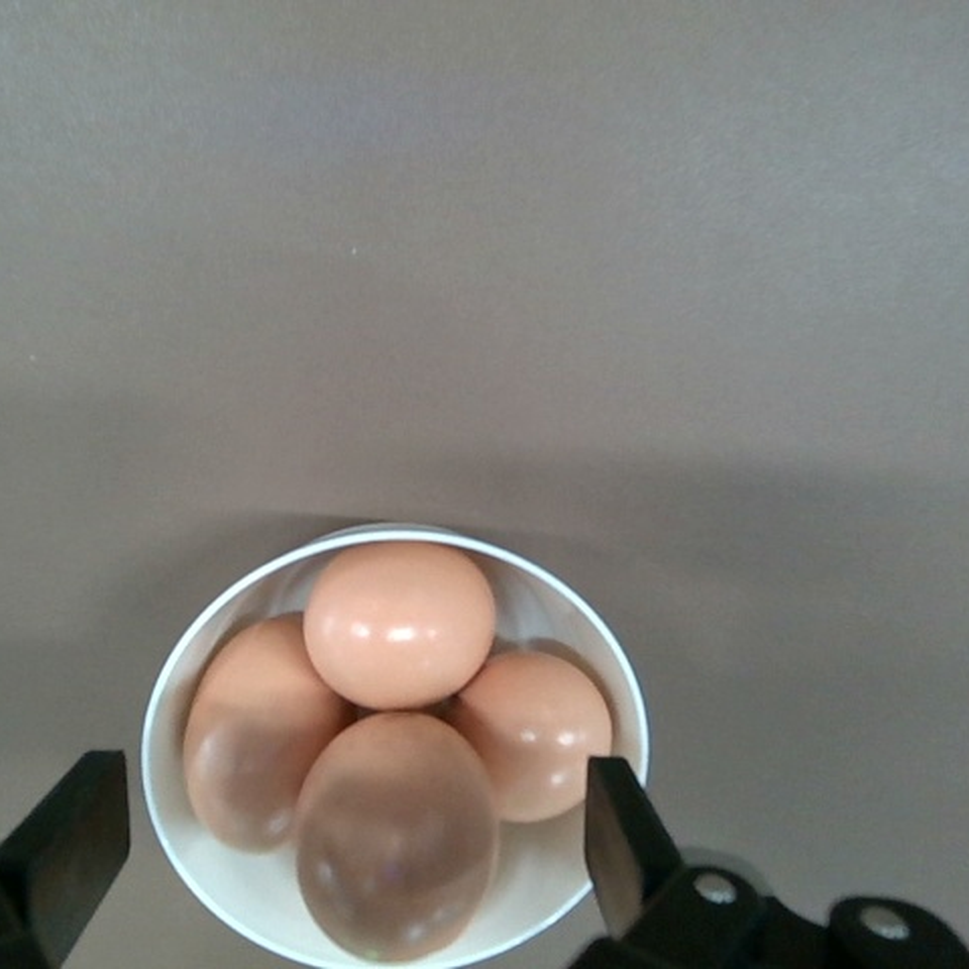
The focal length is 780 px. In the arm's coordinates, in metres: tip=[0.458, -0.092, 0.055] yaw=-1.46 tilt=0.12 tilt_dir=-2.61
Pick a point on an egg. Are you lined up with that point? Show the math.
Egg: pixel (398, 826)
Where the gripper would land: (363, 772)
Gap right in the image ≈ 0.007 m
Gap up in the image ≈ -0.007 m
Image right, in the arm's axes = (cos(yaw), sin(yaw)) = (cos(-1.46), sin(-1.46)) = (0.111, -0.994)
Image up, in the arm's axes = (-sin(yaw), cos(yaw)) = (0.994, 0.111)
Move = gap right × image right + gap up × image up = 0.007 × (0.111, -0.994) + (-0.007) × (0.994, 0.111) = (-0.006, -0.008) m
Target = tip + move = (0.458, -0.092) + (-0.006, -0.008) = (0.452, -0.100) m
Distance to move = √((-0.006)² + (-0.008)²) = 0.010 m
Lined up (within 0.02 m)? 0.010 < 0.02, so yes
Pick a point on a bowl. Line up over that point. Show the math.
Bowl: pixel (251, 893)
Where the gripper would land: (363, 772)
Gap right in the image ≈ -0.029 m
Gap up in the image ≈ -0.048 m
Image right, in the arm's axes = (cos(yaw), sin(yaw)) = (cos(-1.46), sin(-1.46)) = (0.111, -0.994)
Image up, in the arm's axes = (-sin(yaw), cos(yaw)) = (0.994, 0.111)
Move = gap right × image right + gap up × image up = -0.029 × (0.111, -0.994) + (-0.048) × (0.994, 0.111) = (-0.051, 0.023) m
Target = tip + move = (0.458, -0.092) + (-0.051, 0.023) = (0.407, -0.069) m
Distance to move = √((-0.051)² + 0.023²) = 0.056 m
Lined up before moving (within 0.02 m)? 0.056 ≥ 0.02, so no
